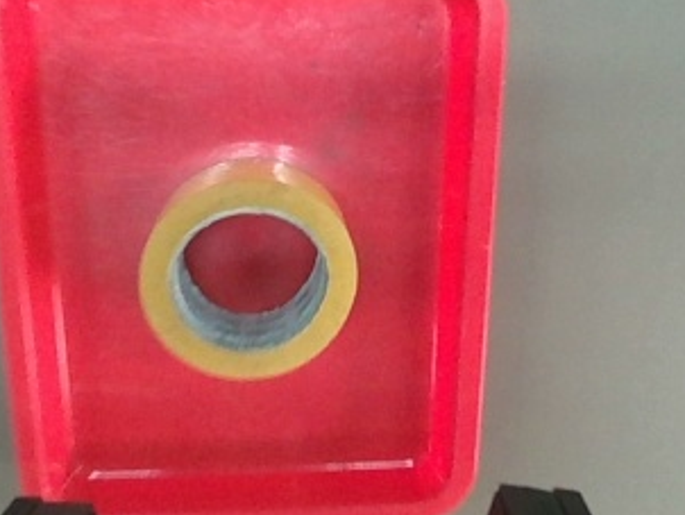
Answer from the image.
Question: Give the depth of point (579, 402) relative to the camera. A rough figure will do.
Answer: 22 in

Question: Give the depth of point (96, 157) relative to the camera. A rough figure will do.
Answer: 19 in

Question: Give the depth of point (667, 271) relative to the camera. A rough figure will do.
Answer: 21 in

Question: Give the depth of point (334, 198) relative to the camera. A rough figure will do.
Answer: 20 in

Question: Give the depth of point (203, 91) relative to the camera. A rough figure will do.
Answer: 19 in

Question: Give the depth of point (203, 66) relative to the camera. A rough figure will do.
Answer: 18 in

